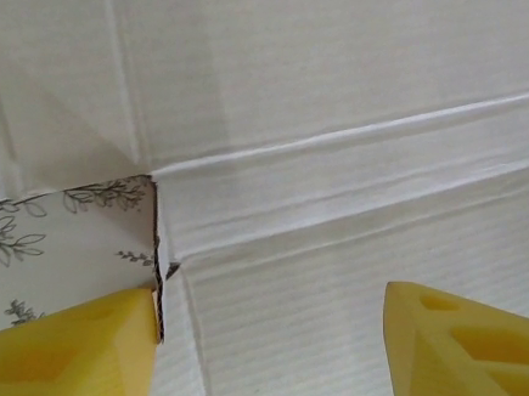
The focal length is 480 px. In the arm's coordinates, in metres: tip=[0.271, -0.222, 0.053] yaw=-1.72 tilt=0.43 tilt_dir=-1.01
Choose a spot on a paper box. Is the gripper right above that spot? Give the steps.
Paper box: pixel (352, 24)
Spot straight below the gripper: (220, 237)
Error right in the picture ≈ 0.038 m
Error up in the picture ≈ 0.056 m
Picture right, in the arm's axes = (cos(yaw), sin(yaw)) = (cos(-1.72), sin(-1.72)) = (-0.149, -0.989)
Picture up, in the arm's axes = (-sin(yaw), cos(yaw)) = (0.989, -0.149)
Move = error right × picture right + error up × picture up = 0.038 × (-0.149, -0.989) + 0.056 × (0.989, -0.149) = (0.050, -0.046) m
Target = tip + move = (0.271, -0.222) + (0.050, -0.046) = (0.321, -0.268) m
Length of the move = √(0.050² + (-0.046)²) = 0.068 m
Lined up (within 0.02 m)? 0.068 ≥ 0.02, so no
